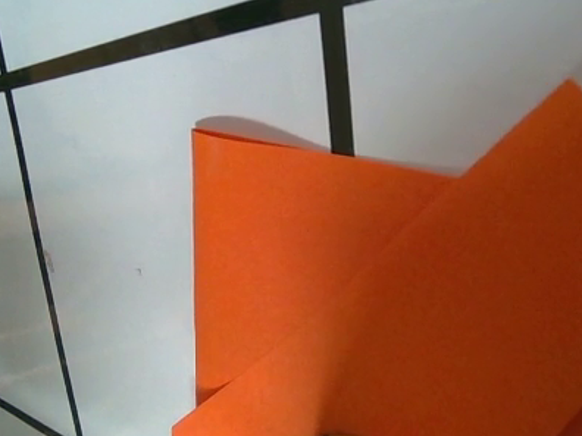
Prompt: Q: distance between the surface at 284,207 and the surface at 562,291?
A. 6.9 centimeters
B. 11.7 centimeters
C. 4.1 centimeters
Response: C.

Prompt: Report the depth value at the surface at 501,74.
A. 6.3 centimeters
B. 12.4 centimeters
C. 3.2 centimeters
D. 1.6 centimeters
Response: A.

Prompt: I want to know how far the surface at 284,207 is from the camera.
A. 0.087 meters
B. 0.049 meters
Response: A.

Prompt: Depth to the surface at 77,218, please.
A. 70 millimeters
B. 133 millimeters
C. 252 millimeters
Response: B.

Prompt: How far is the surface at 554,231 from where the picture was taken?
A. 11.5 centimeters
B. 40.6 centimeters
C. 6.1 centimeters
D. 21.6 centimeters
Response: C.

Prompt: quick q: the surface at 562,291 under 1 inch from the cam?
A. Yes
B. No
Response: B.

